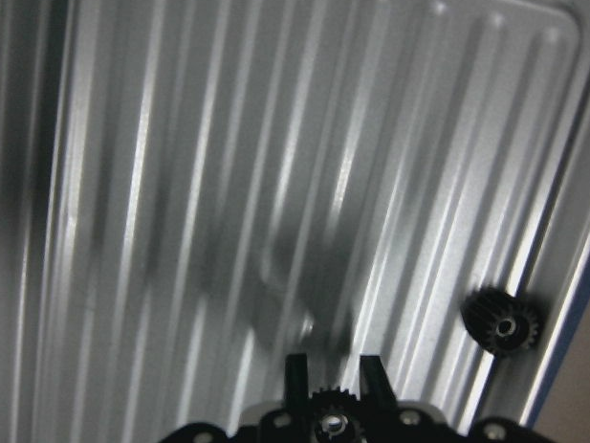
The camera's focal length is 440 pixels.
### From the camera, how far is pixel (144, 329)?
16.7 cm.

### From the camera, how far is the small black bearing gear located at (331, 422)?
13.7 cm.

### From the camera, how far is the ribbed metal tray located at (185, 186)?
15.5 cm.

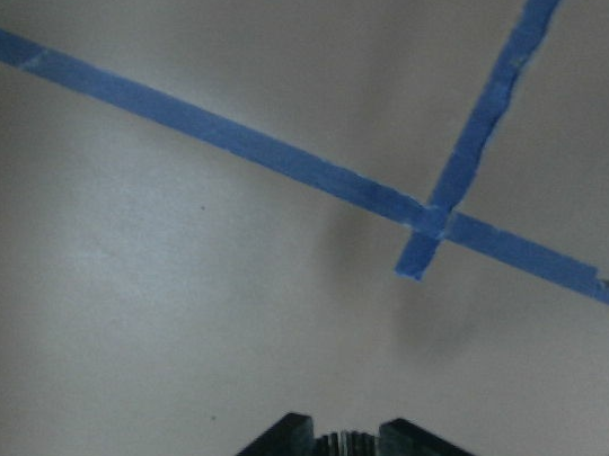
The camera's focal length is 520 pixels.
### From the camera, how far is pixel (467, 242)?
17.2 cm.

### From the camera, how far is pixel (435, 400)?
19.3 cm.

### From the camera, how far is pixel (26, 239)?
19.4 cm.

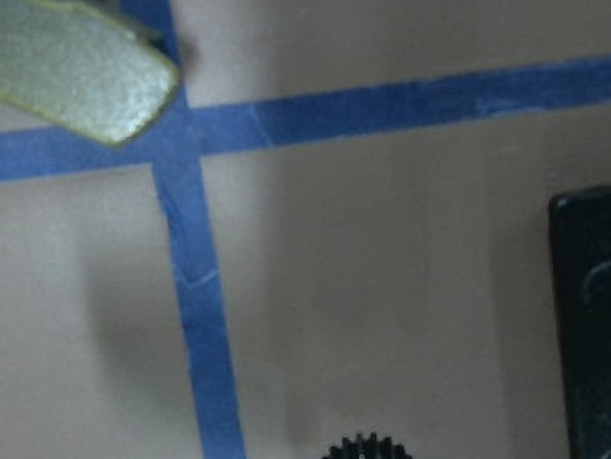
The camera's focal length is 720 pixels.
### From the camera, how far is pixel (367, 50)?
15.0 cm.

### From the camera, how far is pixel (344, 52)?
15.0 cm.

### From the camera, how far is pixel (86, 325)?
16.0 cm.

